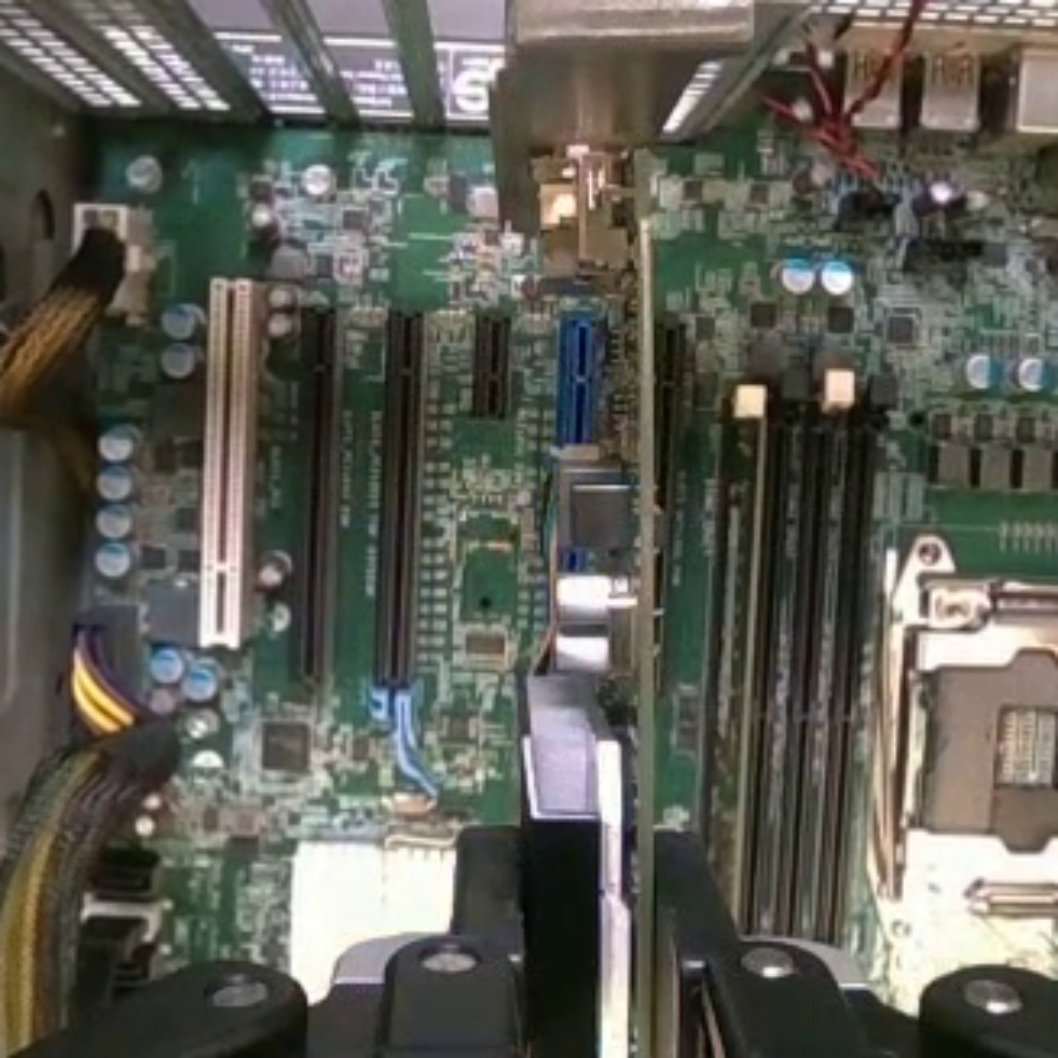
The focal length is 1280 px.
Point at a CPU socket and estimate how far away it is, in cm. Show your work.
Pixel: (1030, 723)
Edges: (1017, 916), (1042, 580)
Size in pixels = sqrt((1042 - 1017)^2 + (916 - 580)^2) = 337 px
Physical size ≈ 8.3 cm
Depth = focal length * physical size / size in pixels = 1280 * 8.3 / 337 = 31.5 cm
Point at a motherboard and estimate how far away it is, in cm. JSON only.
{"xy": [975, 396], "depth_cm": 30.6}
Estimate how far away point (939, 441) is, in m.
0.306
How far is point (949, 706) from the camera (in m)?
0.310
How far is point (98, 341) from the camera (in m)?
0.303
